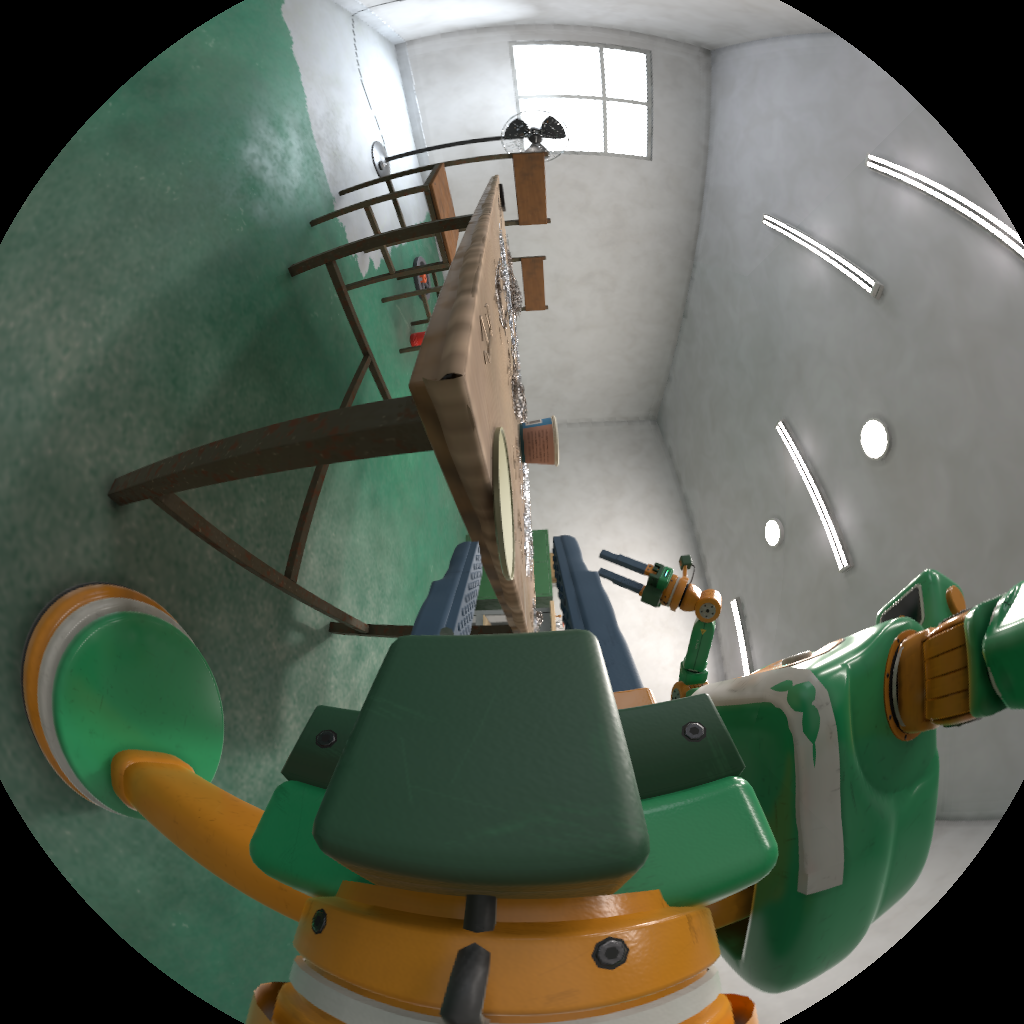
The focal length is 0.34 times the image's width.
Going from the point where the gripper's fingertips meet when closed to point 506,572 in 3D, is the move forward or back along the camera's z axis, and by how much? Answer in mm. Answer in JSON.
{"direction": "forward", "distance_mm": 32}

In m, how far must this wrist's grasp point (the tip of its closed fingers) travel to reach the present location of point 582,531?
4.119

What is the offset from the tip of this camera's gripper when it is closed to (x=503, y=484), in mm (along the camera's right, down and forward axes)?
(-8, -38, 53)

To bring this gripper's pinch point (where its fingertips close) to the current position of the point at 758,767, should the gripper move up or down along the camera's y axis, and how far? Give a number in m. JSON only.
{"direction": "down", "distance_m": 0.164}

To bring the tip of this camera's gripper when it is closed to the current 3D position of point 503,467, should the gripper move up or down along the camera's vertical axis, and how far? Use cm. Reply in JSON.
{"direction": "up", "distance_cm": 5.0}

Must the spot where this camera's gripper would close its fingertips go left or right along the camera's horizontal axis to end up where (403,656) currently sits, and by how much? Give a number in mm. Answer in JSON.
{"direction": "left", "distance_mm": 17}

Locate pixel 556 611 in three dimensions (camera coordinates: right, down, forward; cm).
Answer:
(49.0, 109.6, 371.2)

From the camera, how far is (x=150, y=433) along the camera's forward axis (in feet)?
1.436

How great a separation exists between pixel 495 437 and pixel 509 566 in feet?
0.273

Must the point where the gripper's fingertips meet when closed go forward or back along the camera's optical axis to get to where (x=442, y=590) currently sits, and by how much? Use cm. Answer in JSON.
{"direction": "back", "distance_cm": 4.5}

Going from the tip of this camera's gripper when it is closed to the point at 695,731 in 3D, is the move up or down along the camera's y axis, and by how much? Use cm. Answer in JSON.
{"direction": "down", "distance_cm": 1.8}

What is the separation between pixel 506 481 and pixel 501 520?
0.235ft

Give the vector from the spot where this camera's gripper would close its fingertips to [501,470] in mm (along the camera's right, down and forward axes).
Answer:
(-9, -46, 45)

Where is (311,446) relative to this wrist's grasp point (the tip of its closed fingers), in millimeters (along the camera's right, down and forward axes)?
(-198, -85, 131)

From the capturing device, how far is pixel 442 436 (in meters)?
0.149

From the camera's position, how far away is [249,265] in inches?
25.43

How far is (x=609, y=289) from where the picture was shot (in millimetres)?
3267

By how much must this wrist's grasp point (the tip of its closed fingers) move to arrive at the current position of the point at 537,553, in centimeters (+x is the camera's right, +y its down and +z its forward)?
(26.2, 41.0, 342.7)

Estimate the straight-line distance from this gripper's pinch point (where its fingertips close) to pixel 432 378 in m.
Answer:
0.090

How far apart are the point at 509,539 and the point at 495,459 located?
72 millimetres
